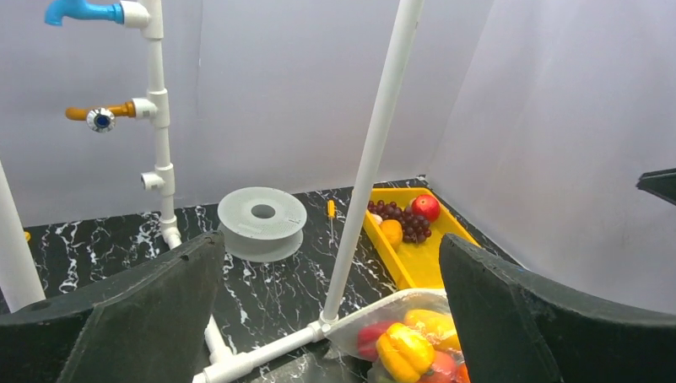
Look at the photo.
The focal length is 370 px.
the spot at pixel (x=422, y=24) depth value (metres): 0.965
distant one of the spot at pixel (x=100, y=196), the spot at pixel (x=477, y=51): spot at pixel (x=477, y=51)
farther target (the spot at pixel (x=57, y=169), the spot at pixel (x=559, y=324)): spot at pixel (x=57, y=169)
